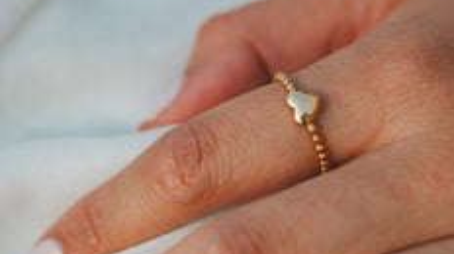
<question>How long do you think the heart bead ring at <306, 116> is? Reply in plain English.</question>
<answer>I'd guess 1.8 cm.</answer>
<question>what depth is the heart bead ring at <306, 116> at
Reply in plain English.</question>
<answer>About 25.2 cm.</answer>
